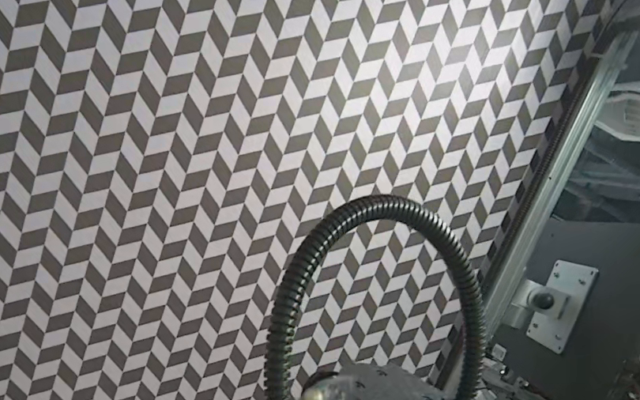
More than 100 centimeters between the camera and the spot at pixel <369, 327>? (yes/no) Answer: no
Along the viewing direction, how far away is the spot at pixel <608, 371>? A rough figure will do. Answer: 62 centimeters
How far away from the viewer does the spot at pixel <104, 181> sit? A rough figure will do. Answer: 55 centimeters
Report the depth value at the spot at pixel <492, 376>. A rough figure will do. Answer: 82 centimeters
